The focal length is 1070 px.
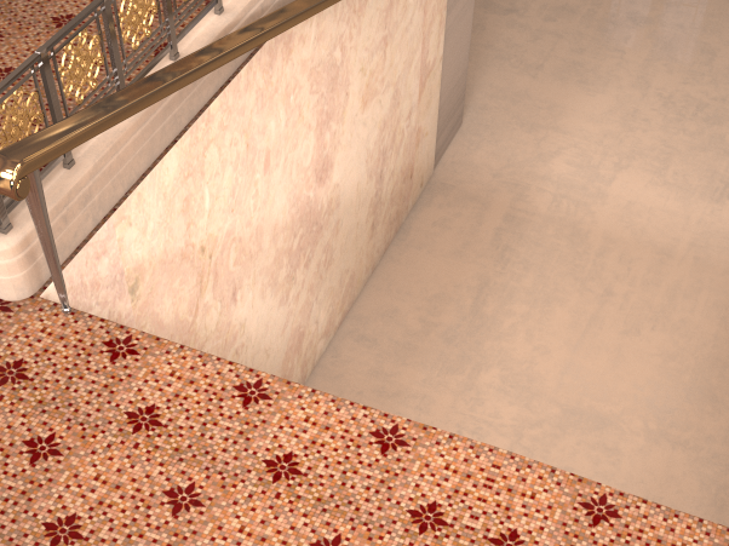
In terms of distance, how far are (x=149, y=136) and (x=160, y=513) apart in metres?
1.98

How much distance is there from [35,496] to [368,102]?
4.56 meters

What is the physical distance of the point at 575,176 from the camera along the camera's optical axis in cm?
1002

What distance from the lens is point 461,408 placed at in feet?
26.1

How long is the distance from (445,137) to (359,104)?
8.67 feet

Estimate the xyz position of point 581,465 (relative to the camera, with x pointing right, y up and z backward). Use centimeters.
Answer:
(158, -138, -757)

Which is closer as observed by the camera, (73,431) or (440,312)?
(73,431)

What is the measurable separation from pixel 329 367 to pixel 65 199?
3.91 meters

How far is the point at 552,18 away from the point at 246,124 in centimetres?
689

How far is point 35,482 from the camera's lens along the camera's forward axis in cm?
381

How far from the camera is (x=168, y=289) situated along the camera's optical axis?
18.2 feet

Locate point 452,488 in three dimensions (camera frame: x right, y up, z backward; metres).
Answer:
(0.32, -0.78, -3.81)

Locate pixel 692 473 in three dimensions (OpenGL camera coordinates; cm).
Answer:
(239, -145, -752)

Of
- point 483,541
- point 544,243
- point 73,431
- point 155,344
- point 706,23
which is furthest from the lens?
point 706,23

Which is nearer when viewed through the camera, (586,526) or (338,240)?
(586,526)

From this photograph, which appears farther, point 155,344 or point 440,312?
point 440,312

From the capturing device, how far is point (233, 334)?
21.4ft

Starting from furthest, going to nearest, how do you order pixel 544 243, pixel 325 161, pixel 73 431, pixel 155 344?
1. pixel 544 243
2. pixel 325 161
3. pixel 155 344
4. pixel 73 431

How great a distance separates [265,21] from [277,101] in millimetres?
765

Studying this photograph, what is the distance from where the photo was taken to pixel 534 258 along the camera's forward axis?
9.18 m

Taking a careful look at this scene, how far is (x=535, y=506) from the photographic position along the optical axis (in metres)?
3.75

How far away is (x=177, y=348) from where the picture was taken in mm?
4290

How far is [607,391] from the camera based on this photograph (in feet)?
26.6
